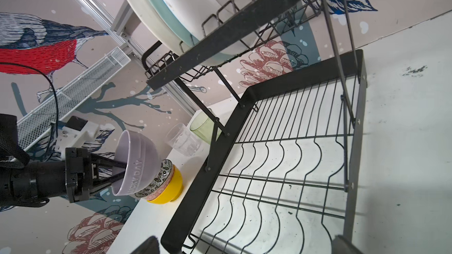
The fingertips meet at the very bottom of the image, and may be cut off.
<question>What's the horizontal offset of the yellow bowl at column 171, row 190 from the tool tip in this view?</question>
<answer>Left 194 mm.</answer>
<question>What distance along the pointing axis separates the jaws from the yellow bowl at column 171, row 190?</question>
<answer>Roughly 299 mm.</answer>
